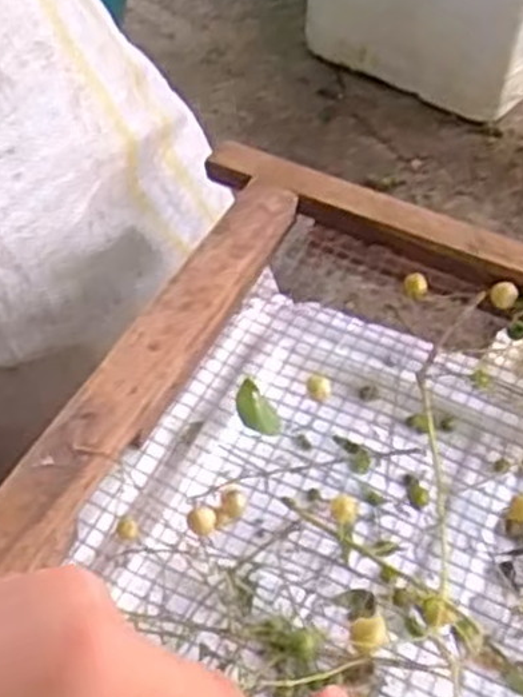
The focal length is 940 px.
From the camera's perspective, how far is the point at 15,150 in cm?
53.2

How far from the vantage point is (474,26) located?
51.42 inches

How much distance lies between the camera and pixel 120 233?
0.643 metres

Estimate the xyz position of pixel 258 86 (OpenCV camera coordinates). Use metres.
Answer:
(-0.006, -0.402, 1.439)

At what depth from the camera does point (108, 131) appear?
1.948 feet

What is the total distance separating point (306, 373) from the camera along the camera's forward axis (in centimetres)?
51.6

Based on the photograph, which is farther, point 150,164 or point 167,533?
point 150,164

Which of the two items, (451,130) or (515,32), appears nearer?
(515,32)

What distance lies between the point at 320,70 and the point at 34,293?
102.5 centimetres

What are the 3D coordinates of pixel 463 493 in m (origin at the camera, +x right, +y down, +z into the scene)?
(0.102, 0.073, 0.482)

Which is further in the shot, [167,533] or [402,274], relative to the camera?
[402,274]

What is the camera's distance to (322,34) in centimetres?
149.4

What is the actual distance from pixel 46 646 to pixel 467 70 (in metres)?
1.283

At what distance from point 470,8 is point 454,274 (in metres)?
0.841

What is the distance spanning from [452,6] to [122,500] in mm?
1071

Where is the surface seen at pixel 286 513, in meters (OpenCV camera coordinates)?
(0.012, 0.079, 0.452)

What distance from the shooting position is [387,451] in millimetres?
485

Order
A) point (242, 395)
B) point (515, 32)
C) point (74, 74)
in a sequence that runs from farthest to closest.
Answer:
point (515, 32)
point (74, 74)
point (242, 395)

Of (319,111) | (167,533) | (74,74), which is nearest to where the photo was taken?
(167,533)

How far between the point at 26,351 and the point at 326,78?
1001 millimetres

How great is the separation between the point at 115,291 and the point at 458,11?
86.1 centimetres

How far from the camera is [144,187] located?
0.668 m

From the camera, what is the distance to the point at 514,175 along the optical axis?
1.326 metres
